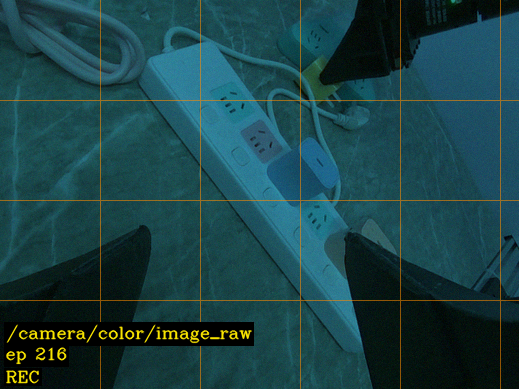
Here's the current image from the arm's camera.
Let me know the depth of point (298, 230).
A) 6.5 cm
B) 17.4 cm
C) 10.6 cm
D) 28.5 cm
D

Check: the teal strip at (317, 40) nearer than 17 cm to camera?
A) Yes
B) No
B

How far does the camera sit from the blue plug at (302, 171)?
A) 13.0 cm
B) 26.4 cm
B

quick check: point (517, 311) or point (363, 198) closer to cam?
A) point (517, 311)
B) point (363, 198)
A

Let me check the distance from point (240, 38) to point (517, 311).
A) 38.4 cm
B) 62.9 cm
A

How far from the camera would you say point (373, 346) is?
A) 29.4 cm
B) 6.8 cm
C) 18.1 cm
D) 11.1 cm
D

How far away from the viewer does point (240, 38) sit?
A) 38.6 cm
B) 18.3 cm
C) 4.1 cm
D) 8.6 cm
A

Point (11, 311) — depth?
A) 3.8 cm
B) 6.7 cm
B

